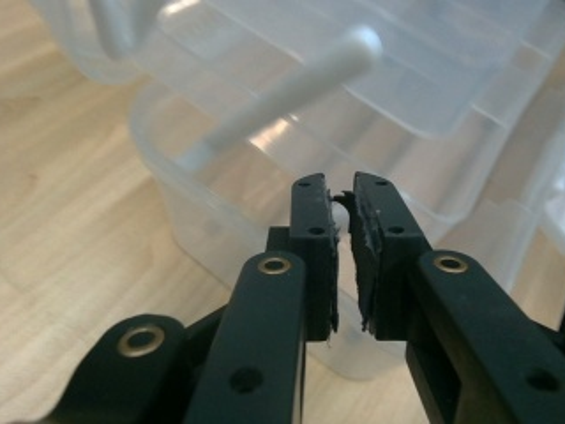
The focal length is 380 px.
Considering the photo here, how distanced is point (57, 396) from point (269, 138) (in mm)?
218

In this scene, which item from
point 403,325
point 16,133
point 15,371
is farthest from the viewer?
point 16,133

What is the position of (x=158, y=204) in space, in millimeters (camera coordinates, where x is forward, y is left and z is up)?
(275, 87, 6)

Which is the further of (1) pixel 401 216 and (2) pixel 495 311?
(1) pixel 401 216

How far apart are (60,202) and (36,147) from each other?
5.4 centimetres

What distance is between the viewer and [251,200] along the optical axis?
0.283 m

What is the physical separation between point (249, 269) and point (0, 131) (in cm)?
30.1

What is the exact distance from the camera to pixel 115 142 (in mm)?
299

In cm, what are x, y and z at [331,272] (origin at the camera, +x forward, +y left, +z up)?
(8.7, -1.1, -1.4)

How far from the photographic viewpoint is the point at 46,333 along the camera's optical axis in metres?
0.224

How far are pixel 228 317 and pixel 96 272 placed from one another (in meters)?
0.211

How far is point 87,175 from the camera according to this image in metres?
0.281

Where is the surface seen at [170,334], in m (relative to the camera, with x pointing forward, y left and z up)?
(0.063, 0.018, -0.020)

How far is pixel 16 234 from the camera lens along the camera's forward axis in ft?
0.830

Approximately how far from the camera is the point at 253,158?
0.999ft

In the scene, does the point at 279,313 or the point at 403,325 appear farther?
the point at 403,325

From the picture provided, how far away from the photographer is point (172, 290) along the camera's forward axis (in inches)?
9.61

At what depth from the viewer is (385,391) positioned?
22.4cm

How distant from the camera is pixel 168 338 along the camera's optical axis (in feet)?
0.203

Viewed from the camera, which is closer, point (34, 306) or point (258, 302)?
point (258, 302)

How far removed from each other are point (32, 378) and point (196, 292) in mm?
94

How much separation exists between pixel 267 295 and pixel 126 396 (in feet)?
0.087

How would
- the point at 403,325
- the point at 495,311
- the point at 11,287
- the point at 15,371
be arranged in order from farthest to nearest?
the point at 11,287, the point at 15,371, the point at 403,325, the point at 495,311
